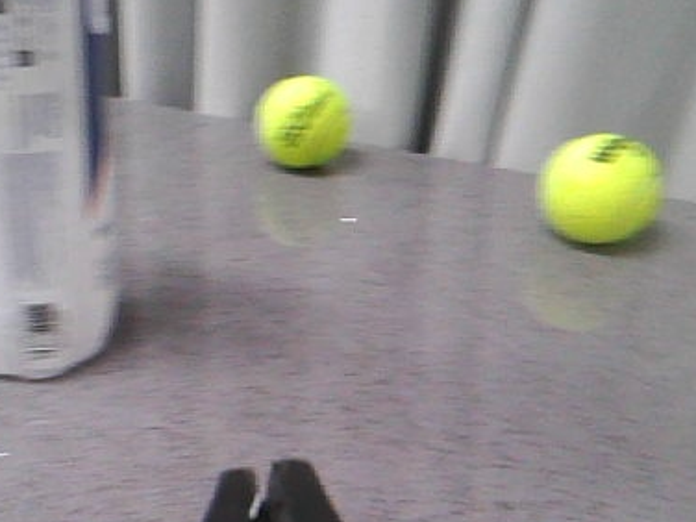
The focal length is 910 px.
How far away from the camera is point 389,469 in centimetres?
38.3

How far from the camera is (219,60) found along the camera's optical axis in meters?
0.74

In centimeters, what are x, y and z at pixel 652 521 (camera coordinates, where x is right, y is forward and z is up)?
(11.8, 36.8, -10.2)

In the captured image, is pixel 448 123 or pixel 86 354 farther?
pixel 448 123

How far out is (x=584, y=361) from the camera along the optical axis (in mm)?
467

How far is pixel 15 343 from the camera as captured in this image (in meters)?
0.40

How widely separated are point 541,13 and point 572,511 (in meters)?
0.38

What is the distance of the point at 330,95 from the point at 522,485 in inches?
13.65

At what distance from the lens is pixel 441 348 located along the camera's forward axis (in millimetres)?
469

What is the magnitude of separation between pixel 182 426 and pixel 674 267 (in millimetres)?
320

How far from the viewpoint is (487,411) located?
42.3 cm

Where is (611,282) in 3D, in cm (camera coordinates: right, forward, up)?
(15.1, 54.2, -1.3)

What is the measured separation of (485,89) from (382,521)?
402 mm

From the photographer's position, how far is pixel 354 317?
0.49 m

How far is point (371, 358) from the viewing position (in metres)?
0.46

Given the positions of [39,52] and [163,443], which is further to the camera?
[163,443]

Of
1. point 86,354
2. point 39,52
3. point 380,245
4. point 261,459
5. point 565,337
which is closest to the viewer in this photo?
point 39,52

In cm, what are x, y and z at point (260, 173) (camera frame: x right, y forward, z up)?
(-6.4, 65.9, 6.4)

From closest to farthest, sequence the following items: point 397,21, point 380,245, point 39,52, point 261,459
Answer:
point 39,52, point 261,459, point 380,245, point 397,21

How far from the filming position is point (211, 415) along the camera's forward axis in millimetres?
405

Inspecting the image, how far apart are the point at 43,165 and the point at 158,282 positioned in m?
0.15

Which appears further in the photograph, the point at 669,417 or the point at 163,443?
the point at 669,417

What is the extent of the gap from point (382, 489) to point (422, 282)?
179mm
